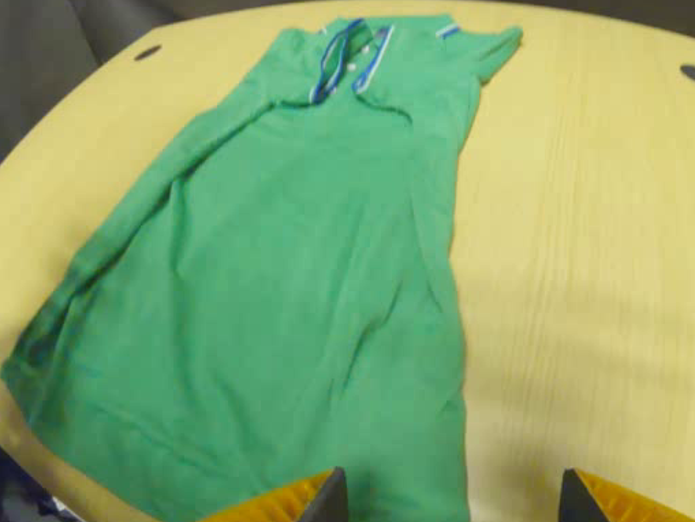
Between point [180, 25] and point [333, 85], the more distant from the lens is point [180, 25].
In terms of distance to the camera, between point [269, 435] and point [189, 75] the larger belongs to point [189, 75].
From point [216, 328] to point [448, 416] it is 15.2 cm.
The estimated depth of point [448, 416] from the camera is 20.3 cm.
From the viewpoint of this photo, point [505, 181] is 29.1 cm away.
By my estimate, point [216, 328] is 26.3 cm from the camera.
The 3D distance between point [180, 25] and point [189, 75] comes to 33.6 cm.
